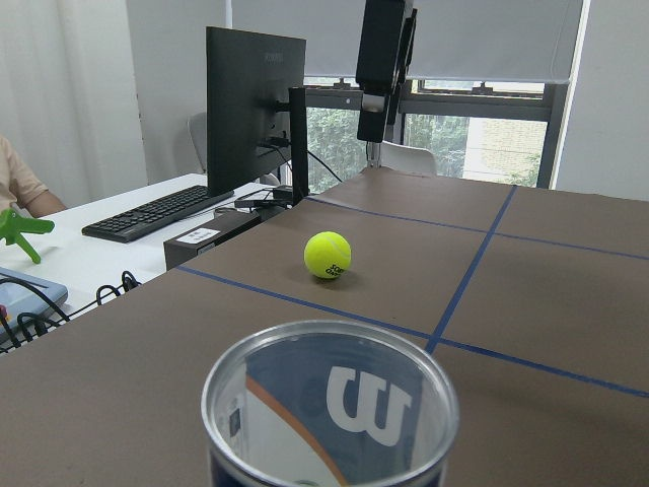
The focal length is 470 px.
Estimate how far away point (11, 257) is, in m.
0.97
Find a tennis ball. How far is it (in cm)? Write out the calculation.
Position in the image: (328, 251)
Endpoints: (327, 231), (327, 278)
Span in pixels = 278 - 231 = 47 px
True span ~ 6.7 cm
Depth = focal length * true span / span in pixels = 470 * 6.7 / 47 = 67.0 cm
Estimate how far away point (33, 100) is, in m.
2.25
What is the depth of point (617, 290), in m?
0.67
